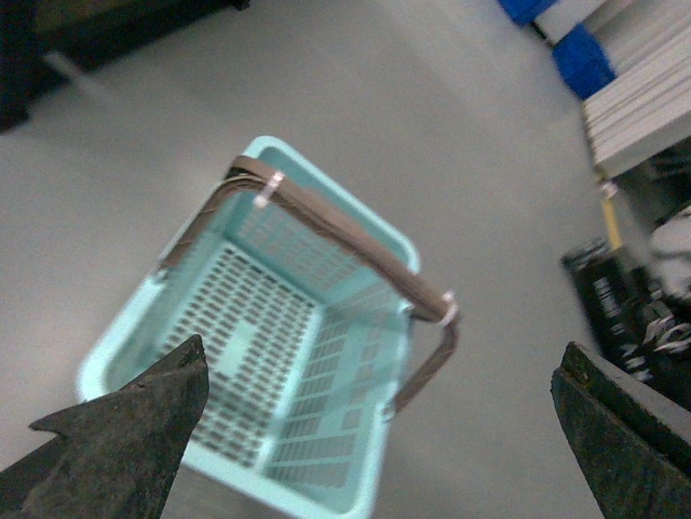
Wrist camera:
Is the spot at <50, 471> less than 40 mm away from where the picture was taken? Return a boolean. False
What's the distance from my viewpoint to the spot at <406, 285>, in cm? 41.0 cm
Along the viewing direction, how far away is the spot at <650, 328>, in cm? 113.7 cm
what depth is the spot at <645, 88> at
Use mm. 2282 mm
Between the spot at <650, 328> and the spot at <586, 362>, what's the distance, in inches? 51.3 in
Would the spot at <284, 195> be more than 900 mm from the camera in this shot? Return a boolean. False
